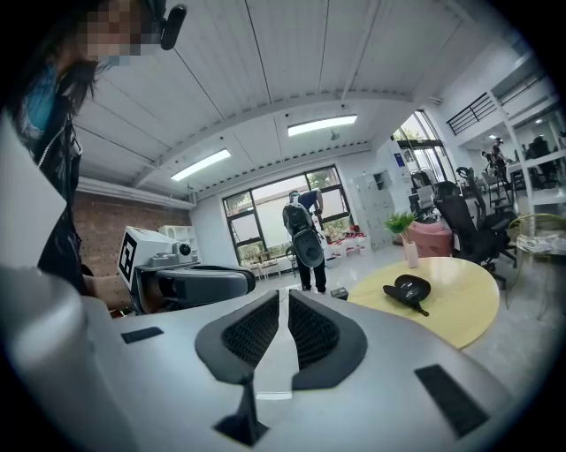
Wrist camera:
1. Between the surface at 209,122 and the surface at 346,273, which is nearer the lens? Use a full sentence.
From the camera's viewpoint, the closer of the surface at 346,273 and the surface at 209,122 is the surface at 209,122.
2. Give the depth of the surface at 322,137 relative to the camera. Use a full sentence.
Along the camera's viewing axis, the surface at 322,137 is 8.8ft out.
3. Give the depth of the surface at 316,181 relative to the camera. Use a full sentence.
The range from the camera to the surface at 316,181 is 12.1ft.
4. Depth of the surface at 348,215 from the viewer? Use a full sentence.
Seen from the camera, the surface at 348,215 lies at a depth of 11.7ft.
